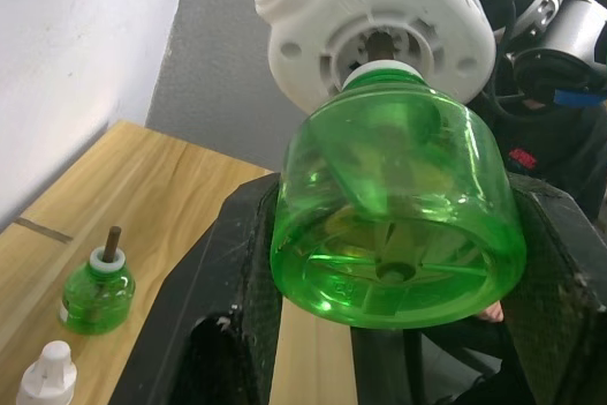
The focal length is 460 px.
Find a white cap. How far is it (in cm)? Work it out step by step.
Position in the image: (43, 379)
Endpoints: (23, 374), (74, 387)
Size in the image = √((74 − 23)² + (387 − 374)²) = 53 px
Physical size ≈ 2.7 cm
Distance from the camera = focal length × physical size ÷ size in the image = 460 × 2.7 ÷ 53 = 23.4 cm
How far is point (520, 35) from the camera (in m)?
0.300
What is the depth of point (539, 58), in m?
0.296
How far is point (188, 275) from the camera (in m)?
0.064
